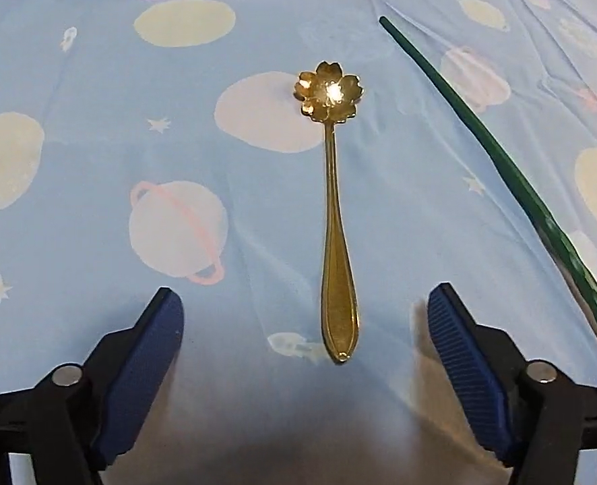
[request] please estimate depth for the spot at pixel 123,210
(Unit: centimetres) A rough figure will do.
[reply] 14 centimetres, roughly.
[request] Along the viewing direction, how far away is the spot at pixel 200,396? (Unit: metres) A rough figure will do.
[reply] 0.11 metres.
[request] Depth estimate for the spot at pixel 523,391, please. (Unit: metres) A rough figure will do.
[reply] It's roughly 0.07 metres from the lens.
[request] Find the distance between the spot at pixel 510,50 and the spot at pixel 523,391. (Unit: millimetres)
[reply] Best guess: 216 millimetres.
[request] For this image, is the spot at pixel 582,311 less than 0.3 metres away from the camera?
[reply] yes
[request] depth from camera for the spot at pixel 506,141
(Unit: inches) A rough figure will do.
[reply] Estimated at 7 inches.
